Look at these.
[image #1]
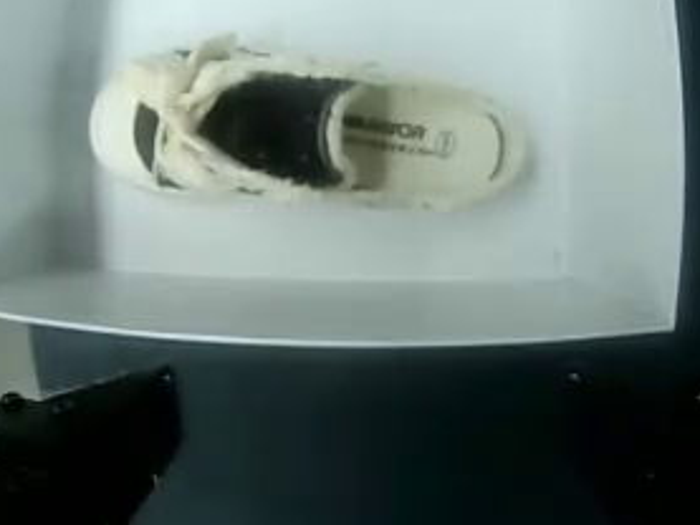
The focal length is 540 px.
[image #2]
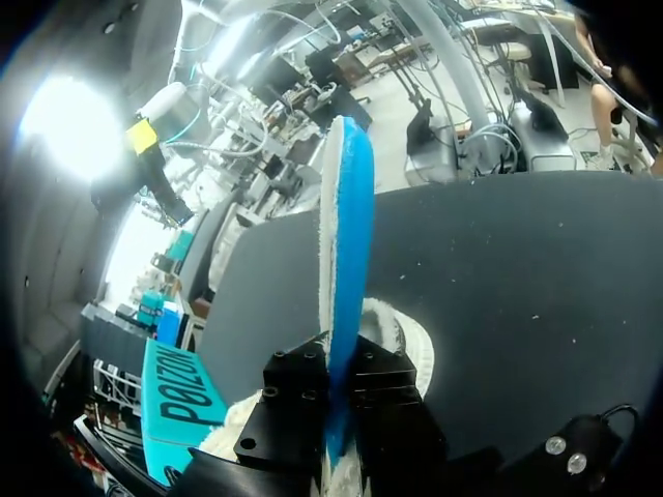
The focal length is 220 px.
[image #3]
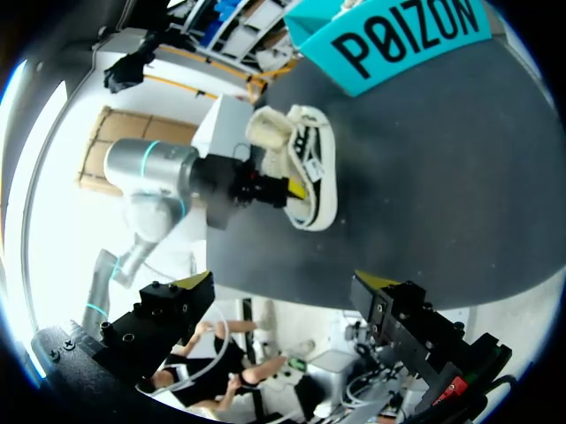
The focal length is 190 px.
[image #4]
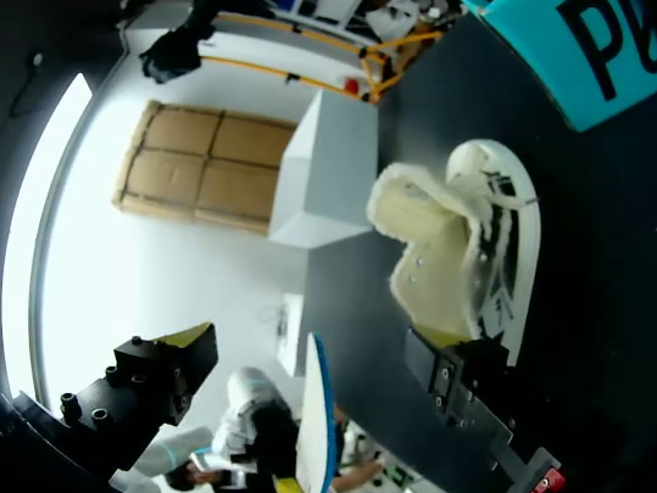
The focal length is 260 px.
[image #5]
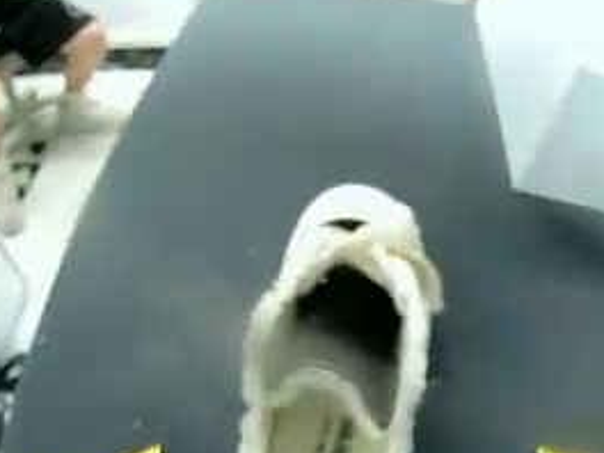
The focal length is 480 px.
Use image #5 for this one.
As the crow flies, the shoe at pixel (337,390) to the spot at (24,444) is 216 millimeters.
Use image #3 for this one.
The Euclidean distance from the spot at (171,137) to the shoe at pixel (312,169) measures 1667 millimeters.
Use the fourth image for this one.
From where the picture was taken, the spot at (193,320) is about 1371 millimeters away.
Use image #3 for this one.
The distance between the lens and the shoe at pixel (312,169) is 299 millimeters.
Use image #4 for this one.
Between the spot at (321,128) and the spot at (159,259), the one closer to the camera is the spot at (321,128).
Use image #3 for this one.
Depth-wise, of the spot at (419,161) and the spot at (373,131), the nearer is the spot at (419,161).
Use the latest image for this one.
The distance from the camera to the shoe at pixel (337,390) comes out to 218 millimeters.
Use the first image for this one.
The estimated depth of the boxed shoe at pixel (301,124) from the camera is 264 millimeters.
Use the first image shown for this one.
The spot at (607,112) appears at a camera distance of 267 millimeters.
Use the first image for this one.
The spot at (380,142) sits 311 millimeters from the camera.
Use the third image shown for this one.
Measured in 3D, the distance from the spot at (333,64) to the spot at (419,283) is 355 millimeters.
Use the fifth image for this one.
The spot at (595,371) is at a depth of 300 millimeters.
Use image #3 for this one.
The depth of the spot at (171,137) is 1415 millimeters.
